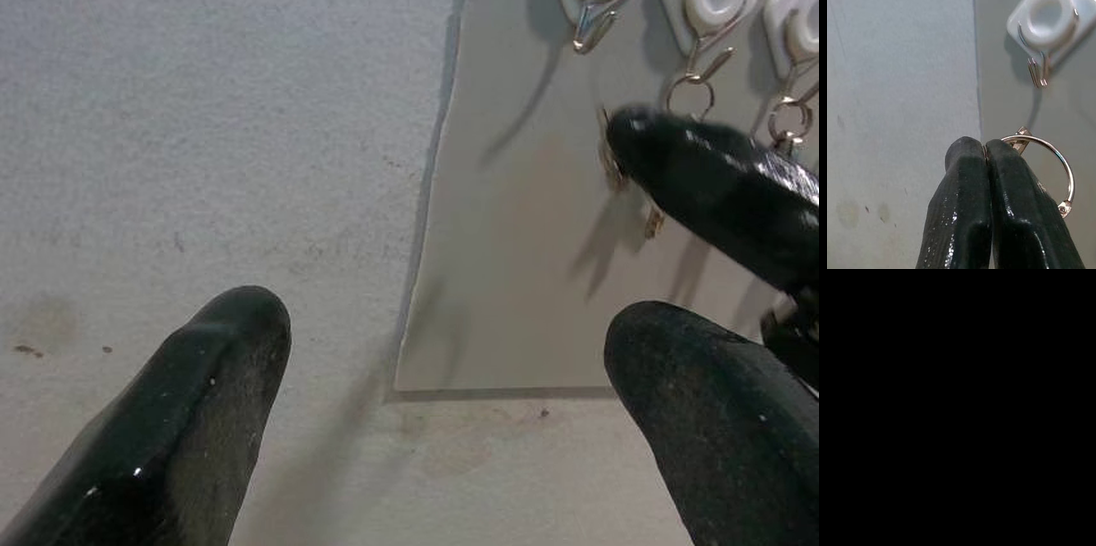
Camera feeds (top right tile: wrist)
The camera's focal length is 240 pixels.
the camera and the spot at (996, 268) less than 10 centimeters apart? yes
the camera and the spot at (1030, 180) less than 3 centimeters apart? no
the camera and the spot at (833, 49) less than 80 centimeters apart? yes
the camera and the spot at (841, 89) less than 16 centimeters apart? no
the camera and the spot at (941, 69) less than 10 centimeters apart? no
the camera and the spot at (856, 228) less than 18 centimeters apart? no
